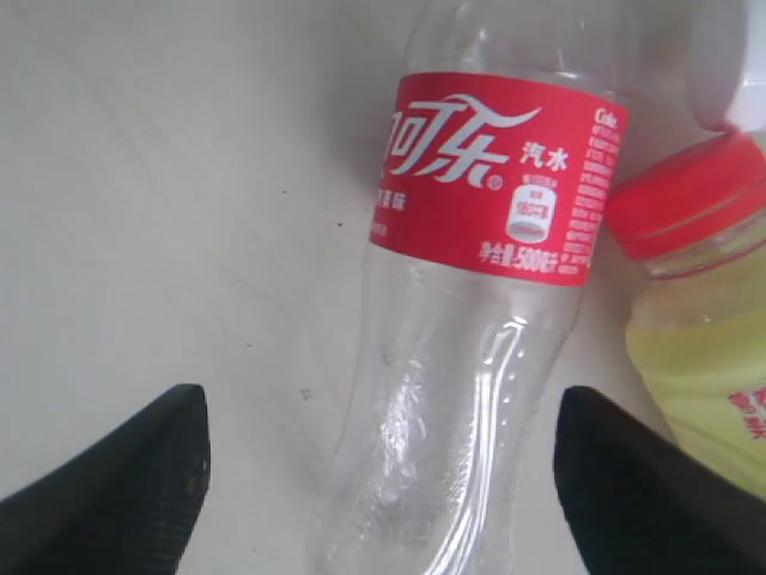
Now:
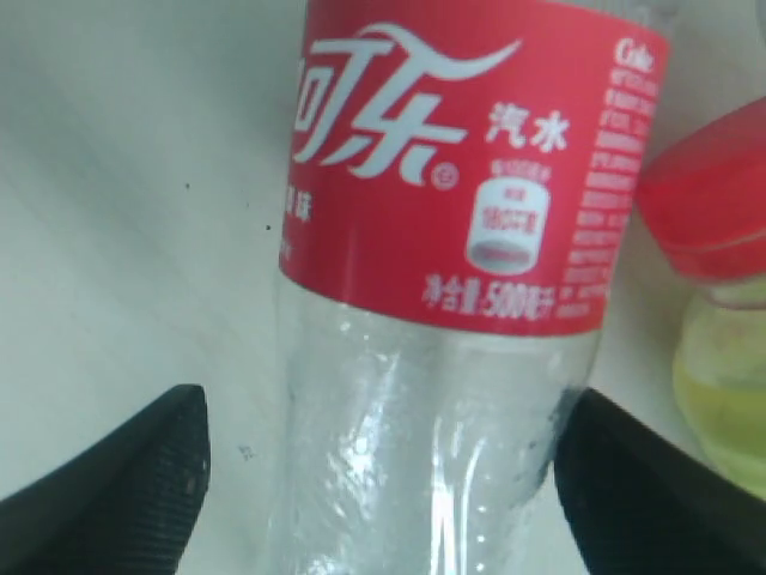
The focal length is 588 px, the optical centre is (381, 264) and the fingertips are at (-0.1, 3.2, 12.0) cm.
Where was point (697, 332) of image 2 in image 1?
[641, 304]
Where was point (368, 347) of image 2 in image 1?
[436, 290]
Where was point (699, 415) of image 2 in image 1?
[640, 353]
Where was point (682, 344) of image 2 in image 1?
[632, 315]
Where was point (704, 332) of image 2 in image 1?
[645, 302]
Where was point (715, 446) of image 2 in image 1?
[651, 375]
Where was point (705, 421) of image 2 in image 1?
[644, 356]
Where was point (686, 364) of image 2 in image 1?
[633, 323]
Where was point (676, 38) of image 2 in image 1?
[632, 110]
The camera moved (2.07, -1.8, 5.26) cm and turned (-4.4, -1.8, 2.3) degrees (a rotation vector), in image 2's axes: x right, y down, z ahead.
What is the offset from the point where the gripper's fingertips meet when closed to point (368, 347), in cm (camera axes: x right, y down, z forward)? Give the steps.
In image 1: (436, 290)
Lens distortion: small
With the camera's turn undone = (436, 290) rotated by (4.4, 1.8, -2.3) degrees = (455, 242)
Shift in y = 242 − 347 = -105 px
Pixels from centre = 242 − 264 = -22 px
Depth = (focal length × move down − pixels from centre × move ahead) / shift = (588 × (-1.8) − (-22) × 5.26) / (-105) = (-1058.4 − (-115.72)) / (-105) = -942.68 / (-105) = 9.0 cm
Right of the camera = (x − centre x) × depth / focal length = (368 − 381) × 9.0 / 588 = -0.2 cm
Down from the camera = (y − centre y) × depth / focal length = (347 − 264) × 9.0 / 588 = 1.3 cm
Offset = (right, down, depth) − fingertips = (-0.2, 1.3, 9.0) − (-0.1, 3.2, 12.0) = (-0.1, -1.9, -3.0) cm
If I closed now, would that point be between the fingertips? no
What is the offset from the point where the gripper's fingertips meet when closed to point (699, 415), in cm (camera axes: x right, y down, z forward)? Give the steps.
In image 1: (640, 353)
Lens distortion: small
With the camera's turn undone = (640, 353) rotated by (4.4, 1.8, -2.3) degrees = (663, 297)
Shift in y = 297 − 415 = -118 px
Pixels from centre = 297 − 264 = 33 px
Depth = (focal length × move down − pixels from centre × move ahead) / shift = (588 × (-1.8) − 33 × 5.26) / (-118) = (-1058.4 − 173.58) / (-118) = -1231.98 / (-118) = 10.4 cm
Right of the camera = (x − centre x) × depth / focal length = (699 − 381) × 10.4 / 588 = 5.6 cm
Down from the camera = (y − centre y) × depth / focal length = (415 − 264) × 10.4 / 588 = 2.7 cm
Offset = (right, down, depth) − fingertips = (5.6, 2.7, 10.4) − (-0.1, 3.2, 12.0) = (5.7, -0.5, -1.6) cm
If I closed now, would that point be between the fingertips? no
